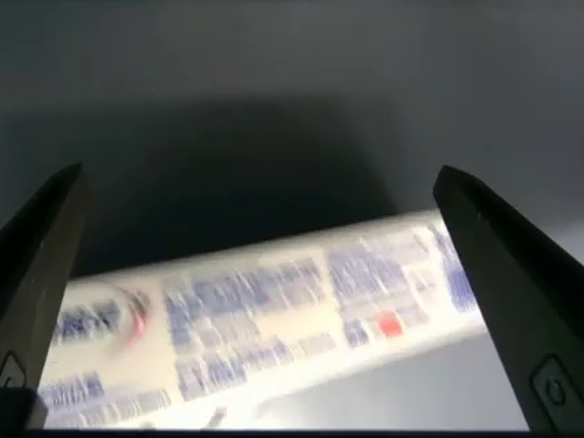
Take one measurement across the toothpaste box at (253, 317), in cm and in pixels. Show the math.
Actual size ~ 4.7 cm
Opposite edges: (240, 250), (269, 398)
Size in pixels = sqrt((269 - 240)**2 + (398 - 250)**2) = 151 px
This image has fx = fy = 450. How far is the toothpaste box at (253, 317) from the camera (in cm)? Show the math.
Depth = focal length * actual size / size in pixels = 450 * 4.7 / 151 = 14.0 cm
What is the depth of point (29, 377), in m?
0.087
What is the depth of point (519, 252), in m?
0.091
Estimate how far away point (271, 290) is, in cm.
14.8
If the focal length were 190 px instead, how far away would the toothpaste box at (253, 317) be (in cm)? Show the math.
Depth = focal length * actual size / size in pixels = 190 * 4.7 / 151 = 5.9 cm
